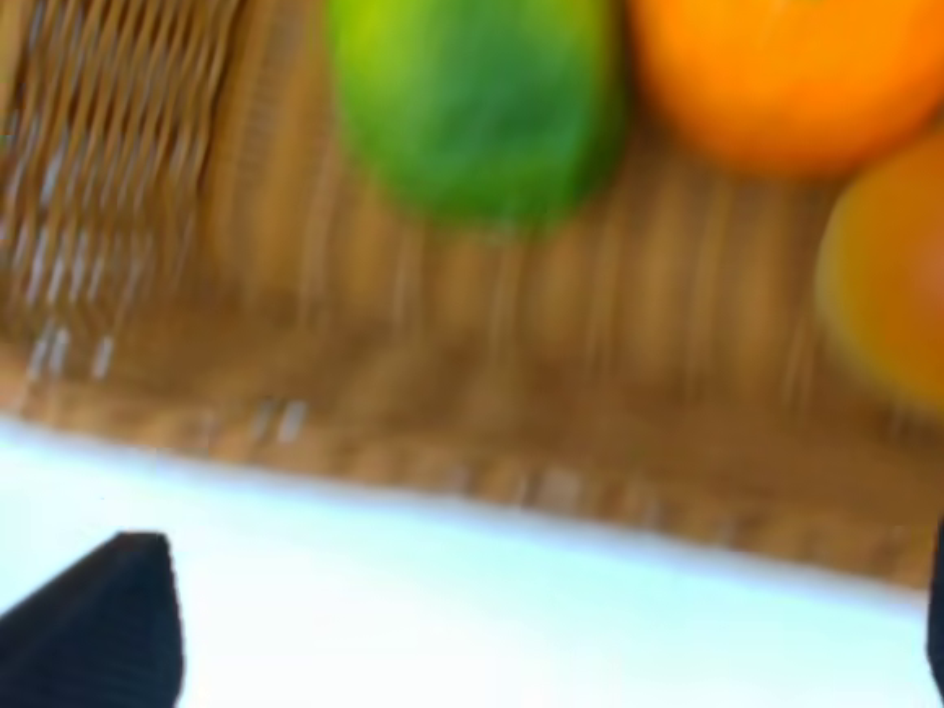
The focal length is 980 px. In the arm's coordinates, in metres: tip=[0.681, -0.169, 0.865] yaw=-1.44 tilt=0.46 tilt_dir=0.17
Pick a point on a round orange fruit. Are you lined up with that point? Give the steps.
Round orange fruit: pixel (931, 248)
Where the gripper would land: (544, 474)
Gap right in the image ≈ 0.083 m
Gap up in the image ≈ 0.053 m
Image right, in the arm's axes = (cos(yaw), sin(yaw)) = (cos(-1.44), sin(-1.44)) = (0.130, -0.991)
Image up, in the arm's axes = (-sin(yaw), cos(yaw)) = (0.991, 0.130)
Move = gap right * image right + gap up * image up = 0.083 * (0.130, -0.991) + 0.053 * (0.991, 0.130) = (0.063, -0.075) m
Goal = tip + move = (0.681, -0.169) + (0.063, -0.075) = (0.744, -0.244) m
Distance to move = sqrt(0.063^2 + (-0.075)^2) = 0.098 m
Lined up (within 0.02 m)? 0.098 >= 0.02, so no
